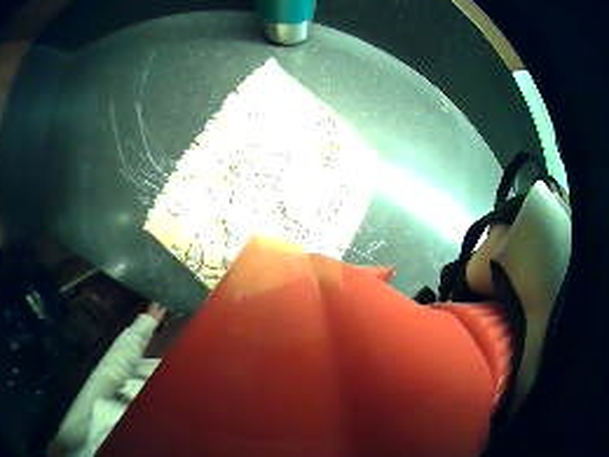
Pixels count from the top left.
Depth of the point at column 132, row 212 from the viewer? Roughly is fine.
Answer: 24 centimetres
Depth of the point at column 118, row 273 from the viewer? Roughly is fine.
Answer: 27 centimetres
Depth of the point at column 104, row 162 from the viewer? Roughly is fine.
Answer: 20 centimetres
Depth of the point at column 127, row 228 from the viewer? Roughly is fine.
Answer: 25 centimetres
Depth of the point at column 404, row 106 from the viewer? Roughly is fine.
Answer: 25 centimetres
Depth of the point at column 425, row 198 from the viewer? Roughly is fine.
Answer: 30 centimetres
